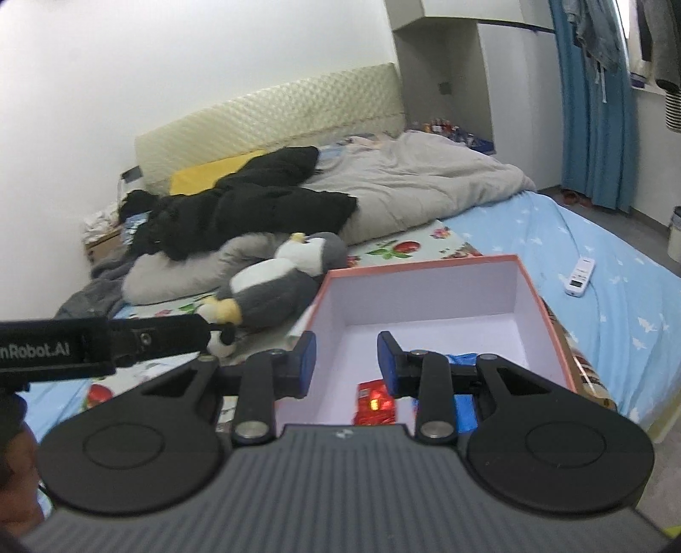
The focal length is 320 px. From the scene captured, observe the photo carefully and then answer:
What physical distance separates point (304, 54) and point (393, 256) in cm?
170.3

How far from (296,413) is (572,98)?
2.48 m

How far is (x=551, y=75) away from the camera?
1540mm

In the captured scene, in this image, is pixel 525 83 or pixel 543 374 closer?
pixel 543 374

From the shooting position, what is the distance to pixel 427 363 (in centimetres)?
9.6

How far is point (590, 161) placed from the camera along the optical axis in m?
1.65

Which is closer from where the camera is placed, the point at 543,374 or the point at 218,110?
the point at 543,374

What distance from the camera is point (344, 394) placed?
0.43 meters

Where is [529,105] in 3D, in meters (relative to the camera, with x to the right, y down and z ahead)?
(1.206, -1.047, 1.626)

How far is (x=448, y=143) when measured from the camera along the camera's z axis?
4.013ft

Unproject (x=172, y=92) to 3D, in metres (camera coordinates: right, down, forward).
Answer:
(-1.142, -1.135, 1.635)

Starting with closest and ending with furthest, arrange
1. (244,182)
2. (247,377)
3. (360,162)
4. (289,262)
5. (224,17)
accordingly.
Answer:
1. (247,377)
2. (289,262)
3. (244,182)
4. (360,162)
5. (224,17)

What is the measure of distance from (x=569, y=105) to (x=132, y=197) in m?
3.06

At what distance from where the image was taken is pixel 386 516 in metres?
0.04

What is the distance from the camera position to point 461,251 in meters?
0.69

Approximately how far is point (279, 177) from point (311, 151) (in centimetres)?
17.6

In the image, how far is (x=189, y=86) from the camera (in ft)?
5.41

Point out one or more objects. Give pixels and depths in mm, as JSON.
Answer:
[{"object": "penguin", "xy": [277, 285], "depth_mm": 559}, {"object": "white remote", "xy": [580, 277], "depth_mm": 491}, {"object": "red packet", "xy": [375, 402], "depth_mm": 393}]
